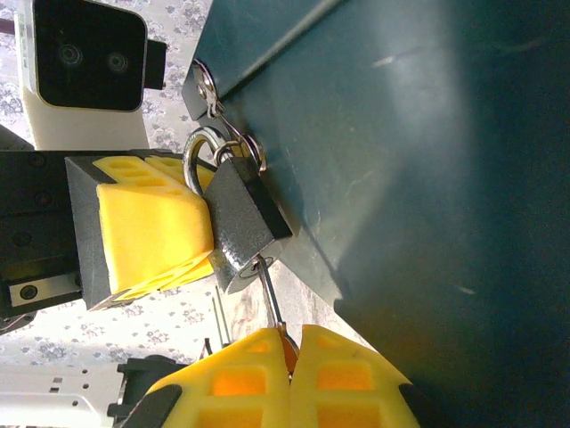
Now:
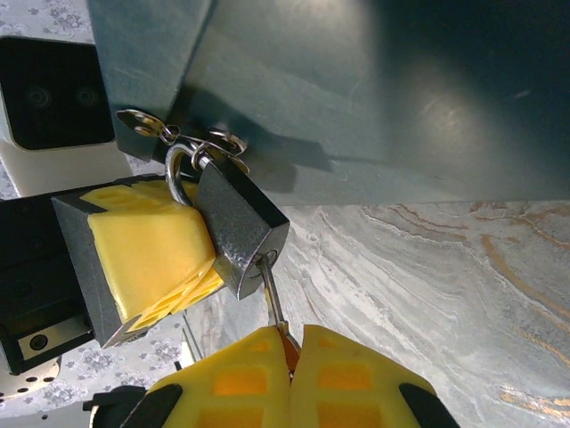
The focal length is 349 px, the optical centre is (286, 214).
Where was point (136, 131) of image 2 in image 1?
moved
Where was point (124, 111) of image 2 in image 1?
moved
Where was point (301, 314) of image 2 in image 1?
hidden
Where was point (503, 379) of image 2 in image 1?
out of view
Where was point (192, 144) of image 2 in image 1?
moved
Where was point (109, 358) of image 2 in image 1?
[142, 308]
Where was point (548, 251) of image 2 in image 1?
out of view
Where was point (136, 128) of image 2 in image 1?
moved
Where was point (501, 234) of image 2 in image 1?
out of view
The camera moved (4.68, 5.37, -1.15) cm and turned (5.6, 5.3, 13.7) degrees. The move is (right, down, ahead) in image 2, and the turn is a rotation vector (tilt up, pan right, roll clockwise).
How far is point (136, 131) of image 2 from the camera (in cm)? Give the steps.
Same point in image 1: it moved, so can't triangulate
Depth by eye: about 10.9 cm
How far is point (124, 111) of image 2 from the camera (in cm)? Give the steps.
Same point in image 1: it moved, so can't triangulate
Depth by eye: about 10.4 cm
